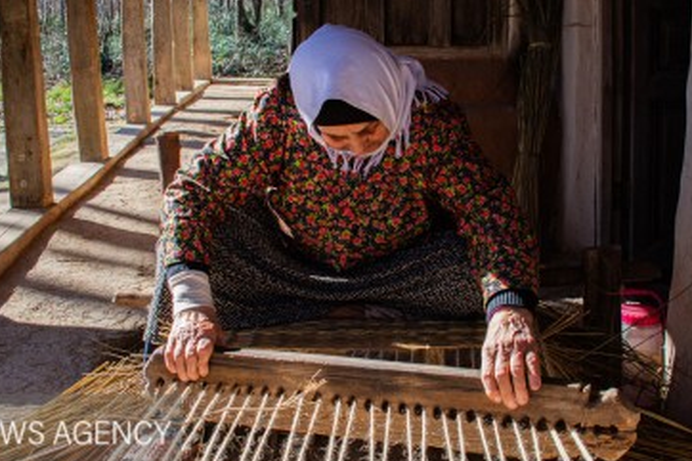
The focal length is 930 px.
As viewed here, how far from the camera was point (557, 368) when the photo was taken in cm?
231

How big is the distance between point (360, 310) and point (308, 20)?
5.48 ft

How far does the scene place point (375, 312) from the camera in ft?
7.98

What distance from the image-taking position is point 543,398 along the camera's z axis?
165cm

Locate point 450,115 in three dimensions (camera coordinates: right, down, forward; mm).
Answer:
(259, -285, 2306)

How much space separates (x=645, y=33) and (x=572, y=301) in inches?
39.3

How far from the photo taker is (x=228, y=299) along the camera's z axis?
244 centimetres

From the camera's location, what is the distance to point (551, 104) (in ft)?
12.1

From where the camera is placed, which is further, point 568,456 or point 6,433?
point 6,433

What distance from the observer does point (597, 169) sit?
3.35m

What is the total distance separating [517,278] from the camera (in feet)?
6.79

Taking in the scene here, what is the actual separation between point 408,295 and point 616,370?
60 centimetres

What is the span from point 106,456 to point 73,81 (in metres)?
3.96

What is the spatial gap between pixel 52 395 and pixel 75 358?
0.26 metres

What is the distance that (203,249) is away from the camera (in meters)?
2.19

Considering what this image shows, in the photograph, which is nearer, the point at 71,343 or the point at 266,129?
the point at 266,129

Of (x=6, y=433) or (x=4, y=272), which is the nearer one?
(x=6, y=433)

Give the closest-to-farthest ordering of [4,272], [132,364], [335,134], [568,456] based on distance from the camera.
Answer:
[568,456], [335,134], [132,364], [4,272]

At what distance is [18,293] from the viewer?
350 cm

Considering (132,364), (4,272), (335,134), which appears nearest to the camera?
(335,134)

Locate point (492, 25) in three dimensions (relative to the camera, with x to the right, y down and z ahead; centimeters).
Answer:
(59, -82, 374)

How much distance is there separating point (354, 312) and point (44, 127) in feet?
8.24

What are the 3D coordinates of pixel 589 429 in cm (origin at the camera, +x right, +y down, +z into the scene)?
(43, 35, 165)
